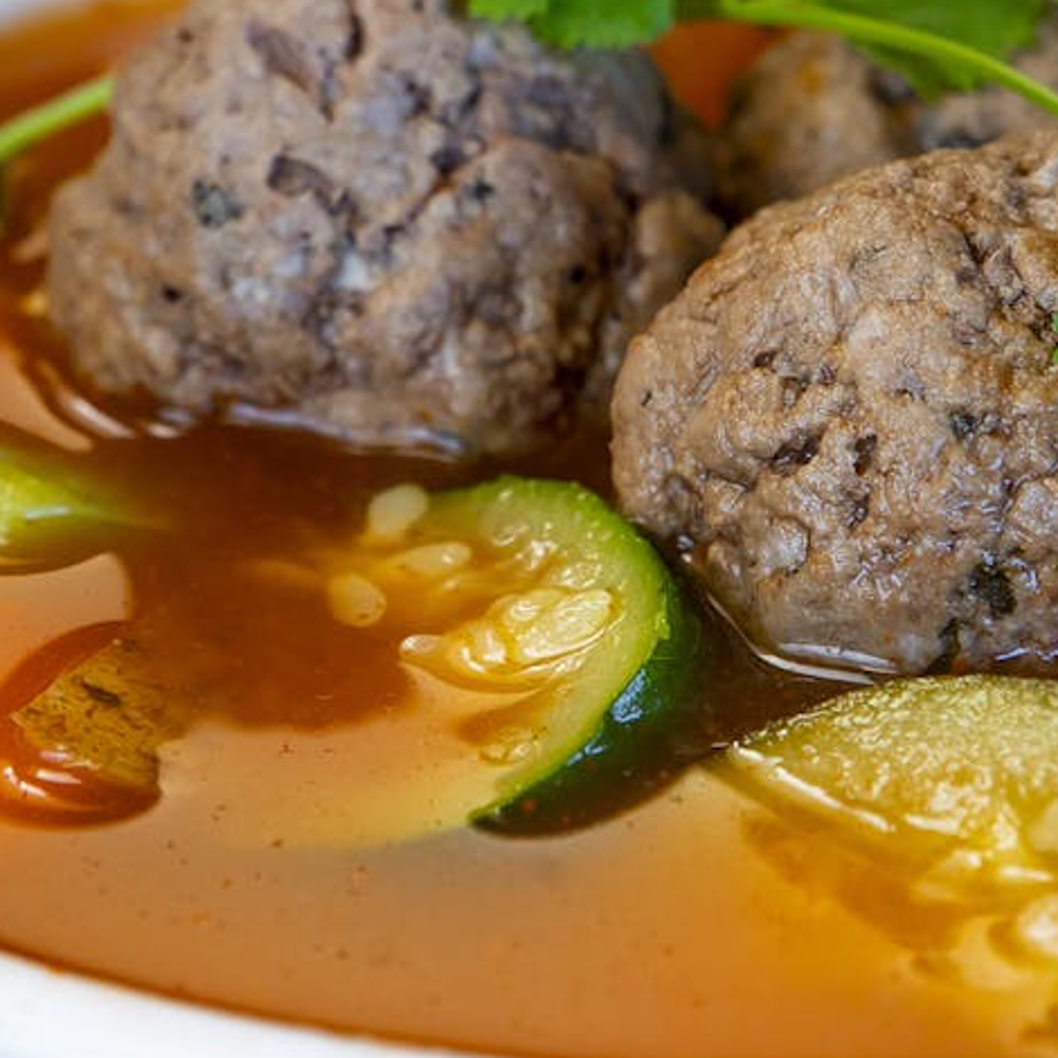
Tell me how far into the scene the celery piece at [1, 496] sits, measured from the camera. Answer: ~29.8 centimeters
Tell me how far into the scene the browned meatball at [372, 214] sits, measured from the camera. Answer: ~30.5 centimeters
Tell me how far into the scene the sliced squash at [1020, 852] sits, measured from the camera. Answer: ~26.4 centimeters
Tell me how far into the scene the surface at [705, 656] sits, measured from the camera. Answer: ~28.4 centimeters
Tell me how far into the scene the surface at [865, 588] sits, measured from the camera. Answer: ~27.7 centimeters
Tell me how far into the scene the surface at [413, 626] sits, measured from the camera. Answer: ~28.8 centimeters
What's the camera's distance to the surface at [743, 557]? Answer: ~28.2 centimeters
